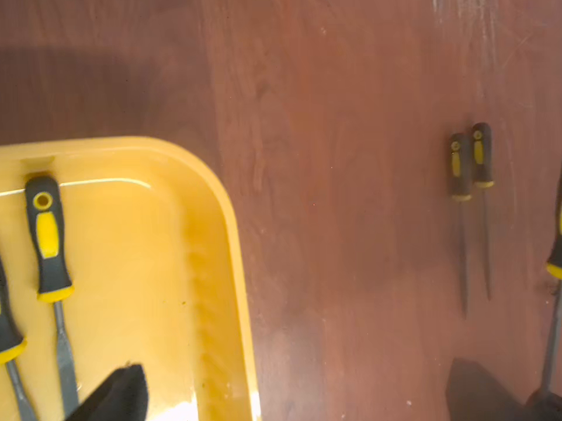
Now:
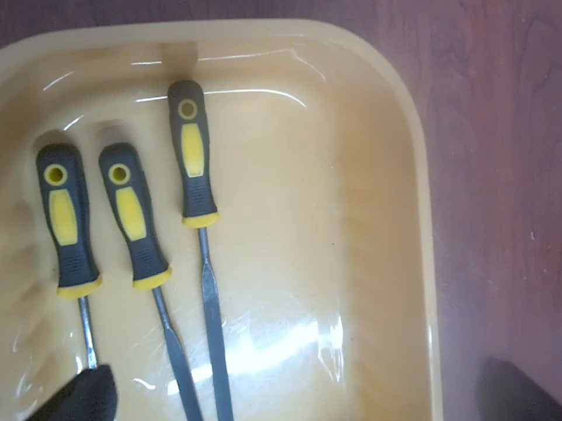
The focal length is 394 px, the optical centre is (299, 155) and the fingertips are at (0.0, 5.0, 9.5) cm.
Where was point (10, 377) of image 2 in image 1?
out of view
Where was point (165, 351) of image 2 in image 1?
out of view
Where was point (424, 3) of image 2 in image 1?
[254, 105]
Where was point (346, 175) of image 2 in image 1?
[191, 244]
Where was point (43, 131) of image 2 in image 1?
out of view
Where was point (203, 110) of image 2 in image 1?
[58, 200]
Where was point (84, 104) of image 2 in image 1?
out of view
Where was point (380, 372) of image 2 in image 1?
[226, 413]
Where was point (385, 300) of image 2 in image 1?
[221, 345]
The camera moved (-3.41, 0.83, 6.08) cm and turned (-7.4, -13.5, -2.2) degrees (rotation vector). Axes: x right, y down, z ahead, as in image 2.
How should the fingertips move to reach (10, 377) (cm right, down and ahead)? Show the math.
In image 1: out of view, so can't triangulate
Depth by eye ≈ 14.3 cm
Right of the camera ≈ -10.6 cm
Down from the camera ≈ 7.6 cm
Offset = (right, down, depth) - fingertips = (-10.6, 7.6, 14.3) - (0.0, 5.0, 9.5) = (-10.6, 2.6, 4.8) cm
Between the fingers? no
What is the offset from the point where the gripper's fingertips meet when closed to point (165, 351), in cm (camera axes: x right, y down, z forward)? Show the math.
In image 1: out of view, so can't triangulate
Depth by eye ≈ 19.4 cm
Right of the camera ≈ -6.6 cm
Down from the camera ≈ 9.0 cm
Offset = (right, down, depth) - fingertips = (-6.6, 9.0, 19.4) - (0.0, 5.0, 9.5) = (-6.6, 4.0, 9.9) cm
Between the fingers? no
